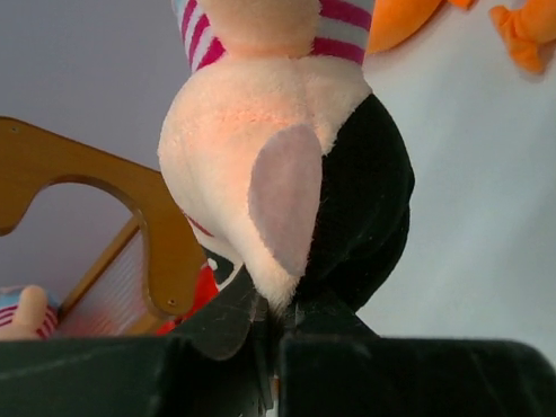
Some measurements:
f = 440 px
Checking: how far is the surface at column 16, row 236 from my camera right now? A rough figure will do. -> 0.65 meters
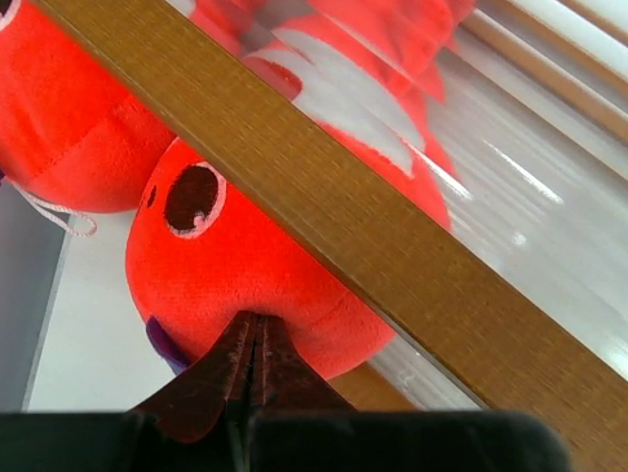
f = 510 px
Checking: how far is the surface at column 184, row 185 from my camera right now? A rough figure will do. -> 0.14 meters
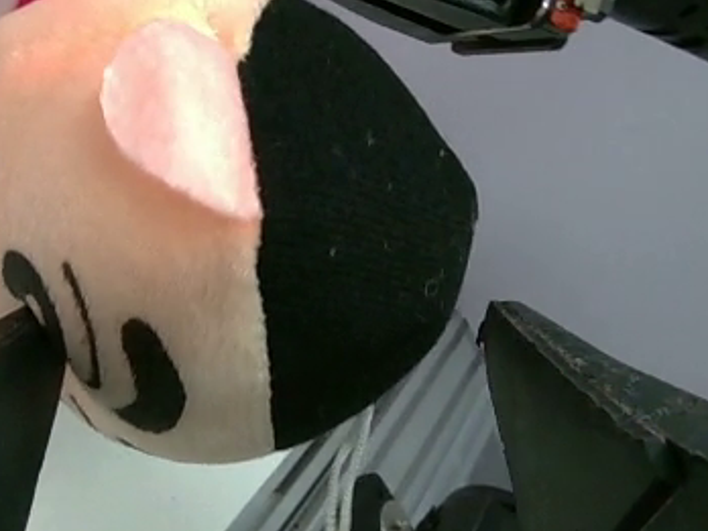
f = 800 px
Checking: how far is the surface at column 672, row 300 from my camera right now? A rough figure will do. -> 0.61 meters
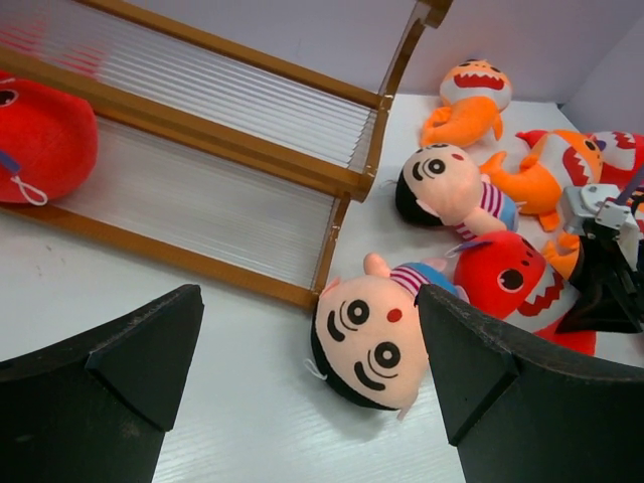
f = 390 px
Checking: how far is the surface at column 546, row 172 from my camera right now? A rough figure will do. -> 0.58 meters
